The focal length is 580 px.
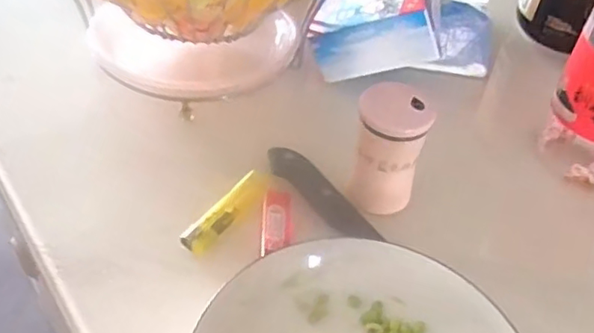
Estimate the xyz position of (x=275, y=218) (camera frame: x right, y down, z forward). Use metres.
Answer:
(-0.015, 0.036, 0.406)

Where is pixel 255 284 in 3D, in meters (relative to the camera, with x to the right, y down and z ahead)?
(-0.025, 0.070, 0.343)

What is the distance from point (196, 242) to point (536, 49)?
437mm

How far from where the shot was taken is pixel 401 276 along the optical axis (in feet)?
1.182

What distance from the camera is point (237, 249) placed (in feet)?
1.297

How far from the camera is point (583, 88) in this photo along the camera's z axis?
0.424 meters

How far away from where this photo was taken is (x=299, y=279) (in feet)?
1.165

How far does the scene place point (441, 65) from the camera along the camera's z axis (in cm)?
55.9

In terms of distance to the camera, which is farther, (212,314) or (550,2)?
(550,2)

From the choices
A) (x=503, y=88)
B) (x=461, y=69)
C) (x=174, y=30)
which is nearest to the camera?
(x=174, y=30)

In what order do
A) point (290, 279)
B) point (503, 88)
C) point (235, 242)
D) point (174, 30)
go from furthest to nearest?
1. point (503, 88)
2. point (174, 30)
3. point (235, 242)
4. point (290, 279)

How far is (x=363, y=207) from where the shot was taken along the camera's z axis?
0.421 meters

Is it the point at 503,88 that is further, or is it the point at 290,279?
the point at 503,88

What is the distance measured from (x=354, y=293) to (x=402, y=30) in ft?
0.774

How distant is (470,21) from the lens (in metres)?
0.549

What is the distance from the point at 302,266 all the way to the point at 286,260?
1.1 cm

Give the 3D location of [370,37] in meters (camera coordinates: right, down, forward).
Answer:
(0.062, -0.109, 0.491)

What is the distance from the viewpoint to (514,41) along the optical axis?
650mm

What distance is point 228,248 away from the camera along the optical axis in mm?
394

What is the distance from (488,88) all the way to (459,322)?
0.431 metres

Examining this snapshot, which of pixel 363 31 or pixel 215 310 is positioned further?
pixel 363 31

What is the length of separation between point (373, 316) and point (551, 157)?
23.6 centimetres

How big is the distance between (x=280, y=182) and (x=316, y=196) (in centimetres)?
3.0
